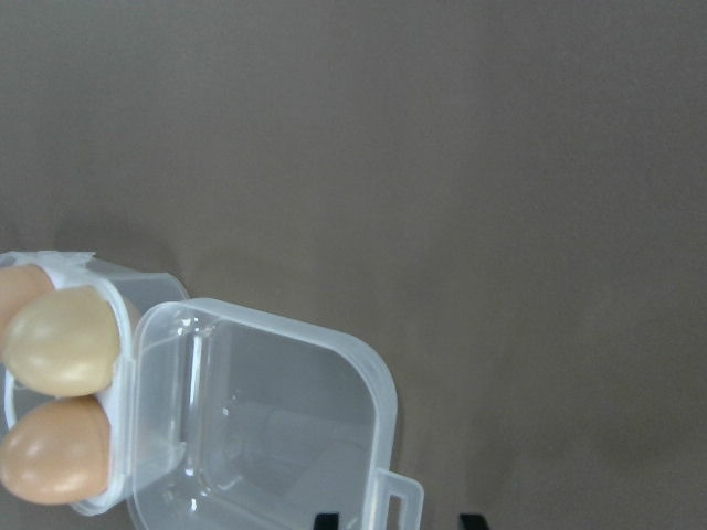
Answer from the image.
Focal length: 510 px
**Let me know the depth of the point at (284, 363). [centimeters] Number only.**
19.6

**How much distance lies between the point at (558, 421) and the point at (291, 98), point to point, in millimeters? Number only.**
140

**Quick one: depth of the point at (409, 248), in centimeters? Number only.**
16.8

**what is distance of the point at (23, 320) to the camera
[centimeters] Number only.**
19.0

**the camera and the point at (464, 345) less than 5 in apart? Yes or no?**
no

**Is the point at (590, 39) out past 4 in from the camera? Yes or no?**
yes

